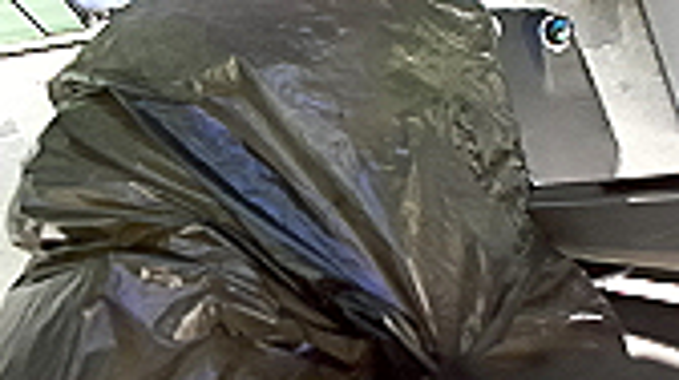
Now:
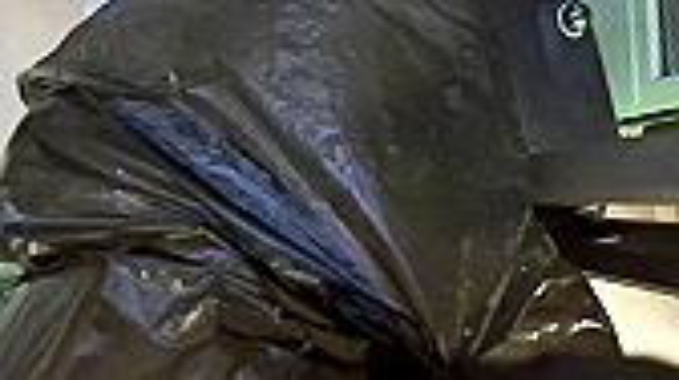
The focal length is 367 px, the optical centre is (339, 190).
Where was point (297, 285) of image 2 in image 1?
[298, 282]
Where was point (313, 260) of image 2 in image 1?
[317, 256]
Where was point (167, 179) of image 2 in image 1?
[185, 175]
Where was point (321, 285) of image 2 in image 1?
[322, 280]
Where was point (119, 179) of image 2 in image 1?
[138, 169]
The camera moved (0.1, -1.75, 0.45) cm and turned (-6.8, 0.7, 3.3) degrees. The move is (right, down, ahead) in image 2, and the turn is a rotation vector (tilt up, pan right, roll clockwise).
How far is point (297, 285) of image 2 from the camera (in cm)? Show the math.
In image 1: (298, 282)
Lens distortion: small
Without the rotation = (298, 282) rotated by (6.8, -0.7, -3.3) degrees = (298, 239)
Shift in y = 239 - 285 = -46 px
Pixels from centre = 239 - 190 = 49 px
Depth = (focal length * move down - pixels from centre * move ahead) / shift = (367 * (-1.75) - 49 * 0.45) / (-46) = (-642.25 - 22.05) / (-46) = -664.3 / (-46) = 14.4 cm
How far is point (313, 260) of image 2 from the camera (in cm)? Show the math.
In image 1: (317, 256)
Lens distortion: small
Without the rotation = (317, 256) rotated by (6.8, -0.7, -3.3) degrees = (315, 213)
Shift in y = 213 - 260 = -47 px
Pixels from centre = 213 - 190 = 23 px
Depth = (focal length * move down - pixels from centre * move ahead) / shift = (367 * (-1.75) - 23 * 0.45) / (-47) = (-642.25 - 10.35) / (-47) = -652.6 / (-47) = 13.9 cm
